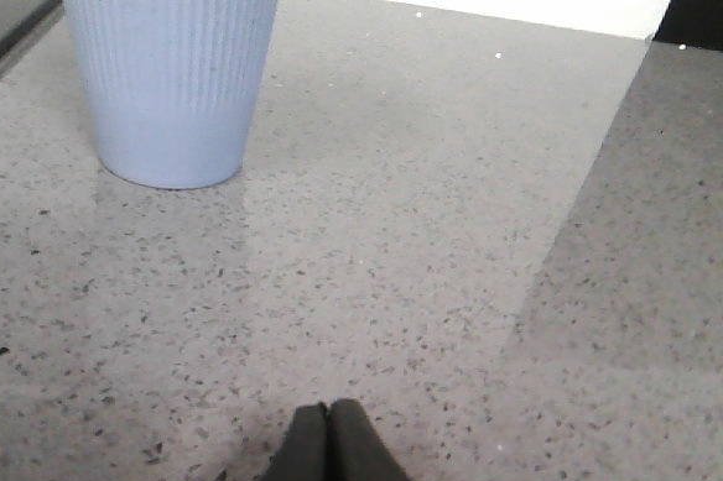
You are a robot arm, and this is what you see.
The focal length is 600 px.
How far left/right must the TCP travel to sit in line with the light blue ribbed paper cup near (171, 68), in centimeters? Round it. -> 5 centimeters left, more or less.
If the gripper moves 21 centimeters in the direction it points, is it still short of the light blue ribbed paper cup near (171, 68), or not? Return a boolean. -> False
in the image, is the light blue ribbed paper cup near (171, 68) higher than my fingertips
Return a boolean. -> True.
